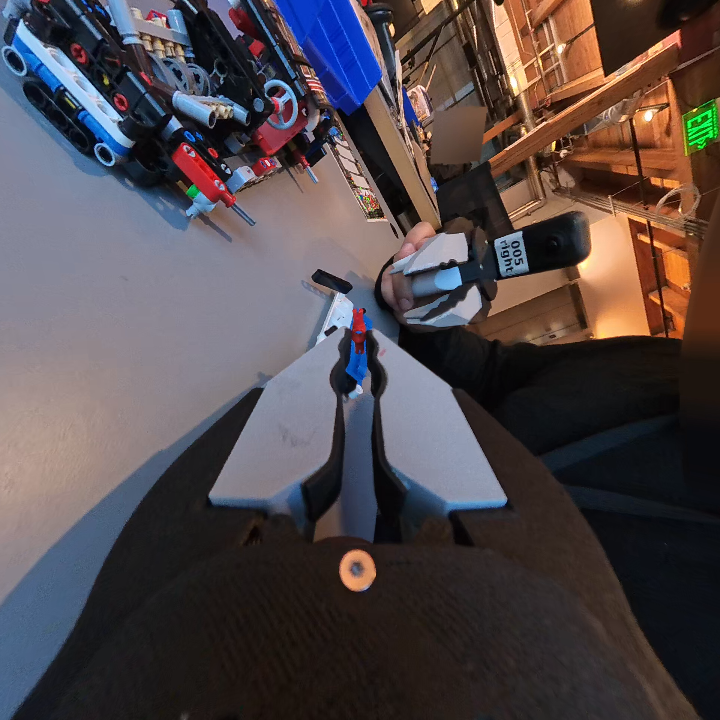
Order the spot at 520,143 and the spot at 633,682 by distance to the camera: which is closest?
spot at 633,682

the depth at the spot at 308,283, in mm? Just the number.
235

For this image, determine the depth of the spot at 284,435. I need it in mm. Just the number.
79

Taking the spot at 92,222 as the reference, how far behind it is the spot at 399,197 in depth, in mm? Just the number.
581

